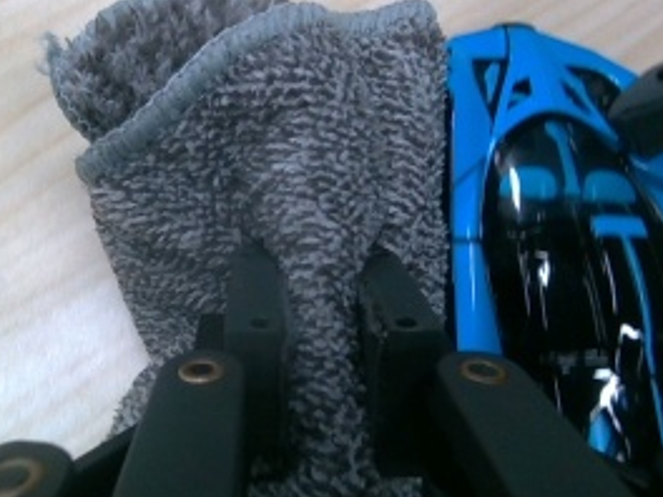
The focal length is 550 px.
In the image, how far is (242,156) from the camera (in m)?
0.087

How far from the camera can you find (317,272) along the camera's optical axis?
0.084m

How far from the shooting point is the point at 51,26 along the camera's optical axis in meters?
0.134

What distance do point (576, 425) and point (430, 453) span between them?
45 millimetres

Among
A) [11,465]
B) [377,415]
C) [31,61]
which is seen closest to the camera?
[11,465]

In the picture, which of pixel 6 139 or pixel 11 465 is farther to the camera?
pixel 6 139

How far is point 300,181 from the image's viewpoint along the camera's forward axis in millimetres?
86

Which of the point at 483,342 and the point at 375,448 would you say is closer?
the point at 375,448

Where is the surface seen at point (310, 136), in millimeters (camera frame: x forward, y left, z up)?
(87, 4, 18)

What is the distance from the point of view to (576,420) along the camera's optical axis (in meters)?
0.106

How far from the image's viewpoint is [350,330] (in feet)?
0.273

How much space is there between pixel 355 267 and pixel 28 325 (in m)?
0.077

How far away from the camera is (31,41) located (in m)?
0.131

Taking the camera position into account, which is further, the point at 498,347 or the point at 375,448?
the point at 498,347

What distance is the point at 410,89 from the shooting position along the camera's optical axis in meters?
0.099

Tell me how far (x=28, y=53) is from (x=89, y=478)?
0.376 feet

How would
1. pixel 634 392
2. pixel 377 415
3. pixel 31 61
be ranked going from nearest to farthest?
pixel 377 415, pixel 634 392, pixel 31 61

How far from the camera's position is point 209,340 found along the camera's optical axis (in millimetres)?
82

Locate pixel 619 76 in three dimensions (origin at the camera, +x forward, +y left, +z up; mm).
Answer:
(148, -72, 43)

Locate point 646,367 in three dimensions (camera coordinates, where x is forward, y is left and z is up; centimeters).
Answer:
(10.8, -5.7, -2.2)

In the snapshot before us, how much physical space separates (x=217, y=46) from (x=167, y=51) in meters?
0.017

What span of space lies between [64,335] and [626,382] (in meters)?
0.114

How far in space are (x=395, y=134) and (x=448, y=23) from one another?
0.274ft
